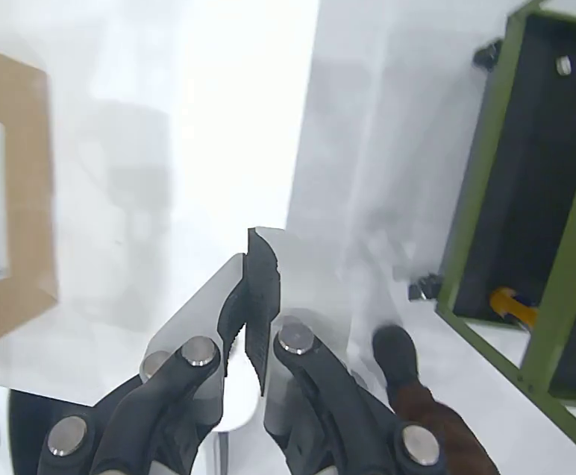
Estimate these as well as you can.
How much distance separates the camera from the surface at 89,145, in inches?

13.0 inches

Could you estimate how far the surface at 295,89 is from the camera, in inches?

12.6 inches

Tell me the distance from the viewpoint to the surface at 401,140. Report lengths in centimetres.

92.2 centimetres

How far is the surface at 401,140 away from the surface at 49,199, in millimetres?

804 millimetres

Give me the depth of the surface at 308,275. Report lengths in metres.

0.095 metres

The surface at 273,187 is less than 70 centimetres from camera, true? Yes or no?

Yes

